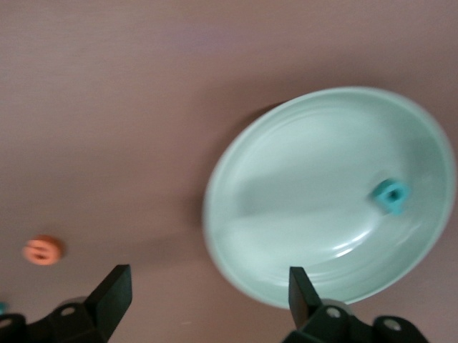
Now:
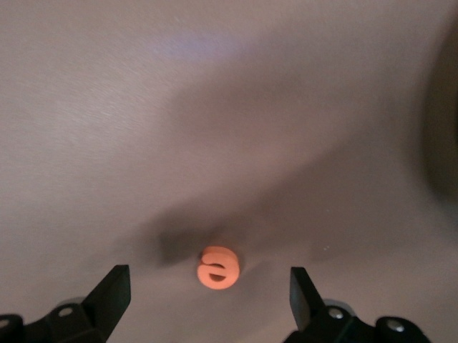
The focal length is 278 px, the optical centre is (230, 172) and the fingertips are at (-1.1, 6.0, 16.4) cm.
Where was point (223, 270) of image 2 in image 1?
[48, 253]
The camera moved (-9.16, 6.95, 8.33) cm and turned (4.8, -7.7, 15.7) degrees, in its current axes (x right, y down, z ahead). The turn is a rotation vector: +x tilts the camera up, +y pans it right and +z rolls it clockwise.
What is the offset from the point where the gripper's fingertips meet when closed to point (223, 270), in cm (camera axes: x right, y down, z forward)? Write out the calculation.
Same point in image 1: (48, 253)
Lens distortion: small
With the camera's turn undone = (48, 253) rotated by (-4.8, 7.7, -15.7) degrees = (122, 312)
Disparity in x = 122 - 223 = -101 px
Pixels from centre = 122 - 230 = -108 px
Depth = (focal length * move right - pixels from centre * move ahead) / disparity = (278 * (-9.16) - (-108) * 8.33) / (-101) = (-2546.48 - (-899.64)) / (-101) = -1646.84 / (-101) = 16.3 cm
Right of the camera = (x - centre x) * depth / focal length = (223 - 230) * 16.3 / 278 = -0.4 cm
Down from the camera = (y - centre y) * depth / focal length = (270 - 172) * 16.3 / 278 = 5.7 cm
Offset = (right, down, depth) - fingertips = (-0.4, 5.7, 16.3) - (-1.1, 6.0, 16.4) = (0.7, -0.3, -0.1) cm
Would the fingertips close on that exact spot? yes
